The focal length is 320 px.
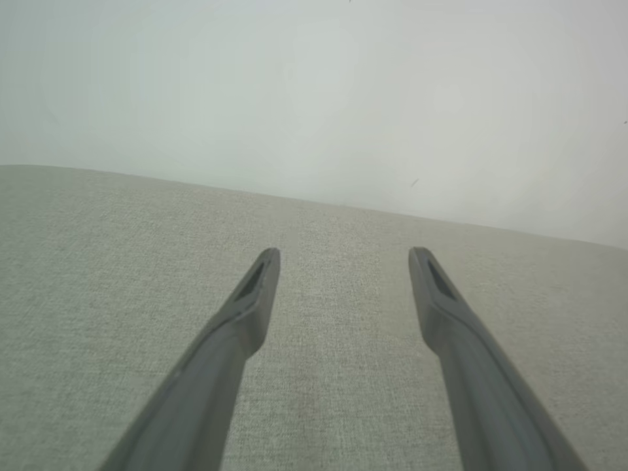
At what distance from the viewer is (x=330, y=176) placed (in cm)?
56.3

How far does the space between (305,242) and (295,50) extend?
31.3cm

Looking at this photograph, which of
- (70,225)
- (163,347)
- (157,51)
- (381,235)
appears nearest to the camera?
(163,347)

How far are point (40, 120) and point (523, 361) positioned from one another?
0.661 meters

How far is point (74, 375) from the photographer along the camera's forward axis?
0.167 m

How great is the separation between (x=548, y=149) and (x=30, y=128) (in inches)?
34.02

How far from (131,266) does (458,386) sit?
0.241m

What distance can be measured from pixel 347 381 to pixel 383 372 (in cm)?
2.5

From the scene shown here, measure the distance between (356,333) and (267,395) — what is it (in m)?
0.074

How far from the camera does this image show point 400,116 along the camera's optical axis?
52.2cm

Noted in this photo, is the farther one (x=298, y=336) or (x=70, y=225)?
(x=70, y=225)

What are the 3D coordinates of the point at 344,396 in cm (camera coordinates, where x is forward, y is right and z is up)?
(17.9, 1.8, -9.3)

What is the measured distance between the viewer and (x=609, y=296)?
1.077 ft

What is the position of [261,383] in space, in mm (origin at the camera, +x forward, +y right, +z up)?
(178, -29, -84)

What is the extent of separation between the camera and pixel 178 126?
500 millimetres

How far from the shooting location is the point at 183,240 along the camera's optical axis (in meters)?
0.277

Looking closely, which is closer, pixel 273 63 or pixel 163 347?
pixel 163 347

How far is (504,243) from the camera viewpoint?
0.404 m

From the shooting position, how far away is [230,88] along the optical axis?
0.481 meters

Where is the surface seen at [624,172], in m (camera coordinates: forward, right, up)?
(0.611, 0.661, 0.137)

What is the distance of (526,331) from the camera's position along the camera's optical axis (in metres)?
0.250

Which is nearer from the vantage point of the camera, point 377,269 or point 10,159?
point 377,269

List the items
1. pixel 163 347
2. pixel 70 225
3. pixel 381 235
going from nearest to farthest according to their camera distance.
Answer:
pixel 163 347 < pixel 70 225 < pixel 381 235
